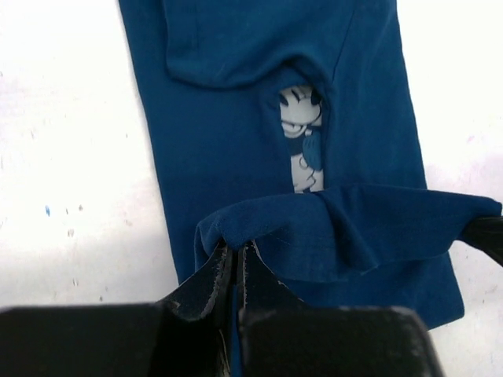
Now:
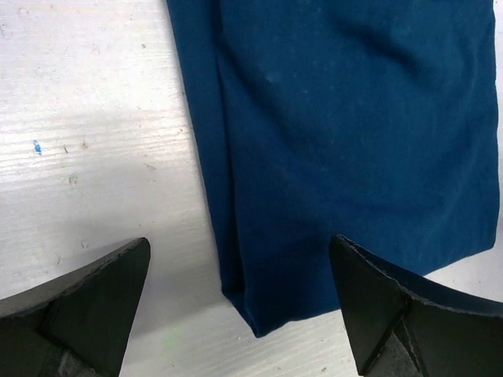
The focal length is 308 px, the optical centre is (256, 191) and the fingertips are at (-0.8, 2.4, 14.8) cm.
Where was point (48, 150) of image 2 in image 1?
[54, 211]
